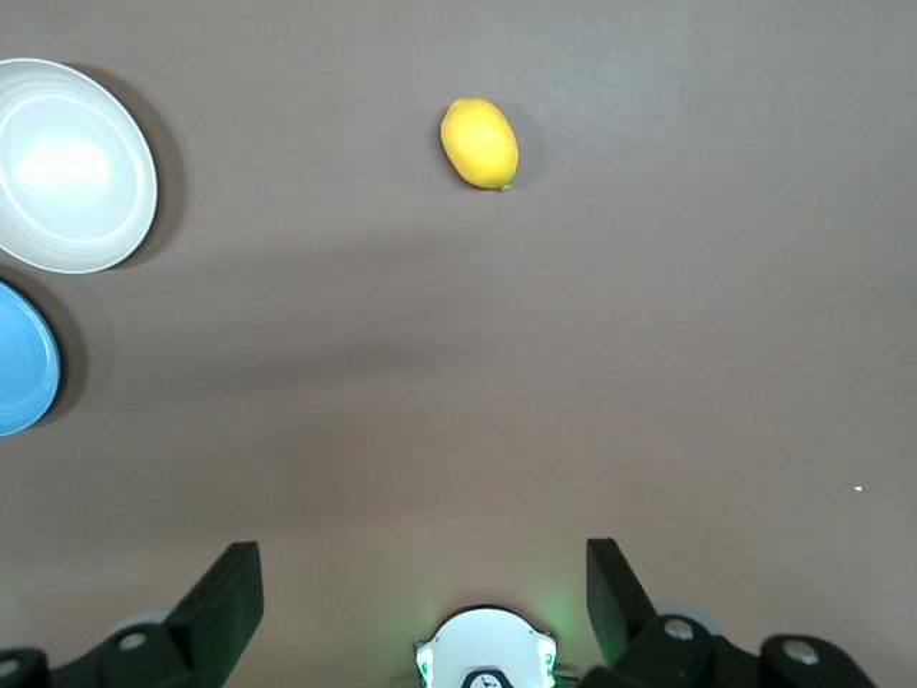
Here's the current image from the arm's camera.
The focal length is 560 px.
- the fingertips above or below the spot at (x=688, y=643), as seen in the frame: above
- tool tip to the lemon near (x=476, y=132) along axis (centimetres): 36
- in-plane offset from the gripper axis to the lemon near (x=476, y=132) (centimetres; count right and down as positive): [+3, -21]
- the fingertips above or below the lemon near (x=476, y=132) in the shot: below
